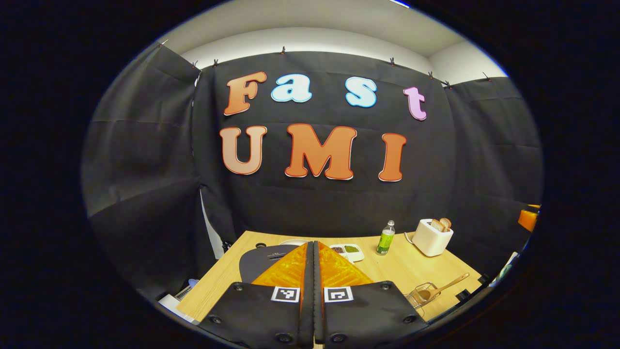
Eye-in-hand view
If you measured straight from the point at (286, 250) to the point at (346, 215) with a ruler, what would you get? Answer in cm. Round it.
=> 51 centimetres
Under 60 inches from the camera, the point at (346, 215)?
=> Yes
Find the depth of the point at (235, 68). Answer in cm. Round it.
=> 74 centimetres
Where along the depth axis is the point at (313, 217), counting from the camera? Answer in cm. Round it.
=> 86 centimetres
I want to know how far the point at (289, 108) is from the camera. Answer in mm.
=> 773 millimetres
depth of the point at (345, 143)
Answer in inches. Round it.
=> 30 inches
